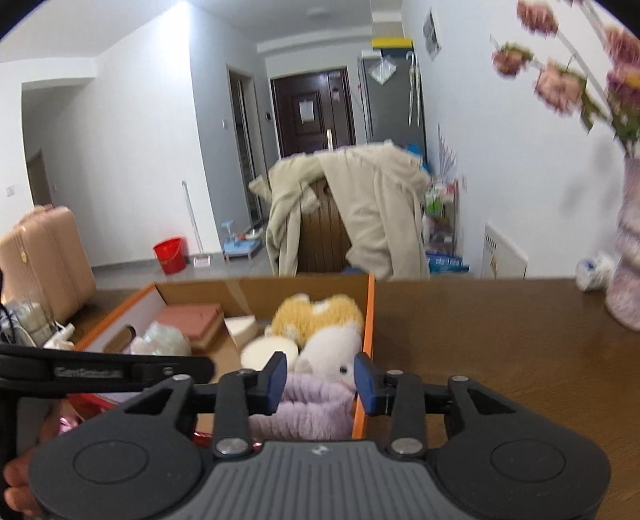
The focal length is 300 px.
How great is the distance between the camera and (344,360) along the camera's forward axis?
263 mm

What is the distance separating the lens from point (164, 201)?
2587 mm

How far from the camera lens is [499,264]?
1.030 metres

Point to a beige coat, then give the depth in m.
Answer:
[352, 211], 0.910 m

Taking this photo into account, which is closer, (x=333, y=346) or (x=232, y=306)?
(x=333, y=346)

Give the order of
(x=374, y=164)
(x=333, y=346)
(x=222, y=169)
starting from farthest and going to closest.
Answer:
(x=222, y=169) → (x=374, y=164) → (x=333, y=346)

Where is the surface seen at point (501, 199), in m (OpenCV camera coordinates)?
(0.705, -0.353, 0.983)

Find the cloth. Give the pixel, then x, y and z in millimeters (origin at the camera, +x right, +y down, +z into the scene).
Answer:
(308, 407), at (-10, 81, 192)

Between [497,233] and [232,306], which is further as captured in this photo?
[497,233]

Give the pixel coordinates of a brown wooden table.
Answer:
[499,340]

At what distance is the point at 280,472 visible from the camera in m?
0.047

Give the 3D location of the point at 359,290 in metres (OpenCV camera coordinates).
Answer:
(0.044, 0.002, 0.349)

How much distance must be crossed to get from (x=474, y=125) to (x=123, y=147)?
3133mm

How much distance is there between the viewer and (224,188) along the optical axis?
2.801m

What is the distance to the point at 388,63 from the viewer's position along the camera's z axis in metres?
2.073

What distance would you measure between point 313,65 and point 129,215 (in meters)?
3.303

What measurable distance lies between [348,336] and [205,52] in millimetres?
3212

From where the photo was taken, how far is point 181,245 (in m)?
2.732

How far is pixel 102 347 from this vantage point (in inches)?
11.59

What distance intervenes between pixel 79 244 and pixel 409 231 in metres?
0.888
